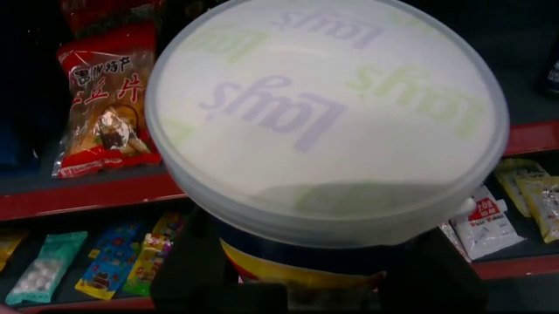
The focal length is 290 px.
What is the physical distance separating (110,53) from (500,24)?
721 millimetres

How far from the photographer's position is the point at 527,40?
51.0cm

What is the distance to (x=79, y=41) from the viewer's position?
48.5 cm

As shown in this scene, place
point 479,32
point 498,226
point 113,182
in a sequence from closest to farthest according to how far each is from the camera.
1. point 113,182
2. point 479,32
3. point 498,226

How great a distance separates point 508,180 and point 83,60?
1.012m

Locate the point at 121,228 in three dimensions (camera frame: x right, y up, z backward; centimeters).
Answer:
(-47.6, -20.1, -83.0)

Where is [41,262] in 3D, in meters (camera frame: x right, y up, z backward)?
(-0.705, -0.295, -0.813)

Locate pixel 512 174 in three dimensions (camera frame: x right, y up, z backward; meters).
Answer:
(0.625, -0.037, -0.763)

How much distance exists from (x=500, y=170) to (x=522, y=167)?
6.7cm

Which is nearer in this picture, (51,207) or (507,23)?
(51,207)

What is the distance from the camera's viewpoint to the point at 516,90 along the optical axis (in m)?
0.414

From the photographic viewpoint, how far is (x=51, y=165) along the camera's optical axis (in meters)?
0.475

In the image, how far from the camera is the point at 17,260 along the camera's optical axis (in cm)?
83.9

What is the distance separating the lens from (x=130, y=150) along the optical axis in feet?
1.331

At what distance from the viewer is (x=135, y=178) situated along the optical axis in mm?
397

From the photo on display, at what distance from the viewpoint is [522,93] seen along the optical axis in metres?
0.407

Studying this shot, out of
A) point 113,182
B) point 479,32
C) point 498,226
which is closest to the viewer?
point 113,182

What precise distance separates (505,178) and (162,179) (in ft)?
2.802

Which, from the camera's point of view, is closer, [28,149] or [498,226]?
[28,149]

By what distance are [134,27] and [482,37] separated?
25.13 inches

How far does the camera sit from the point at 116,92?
430 millimetres

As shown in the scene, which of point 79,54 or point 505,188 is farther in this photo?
point 505,188

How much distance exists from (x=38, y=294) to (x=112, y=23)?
76.4 centimetres
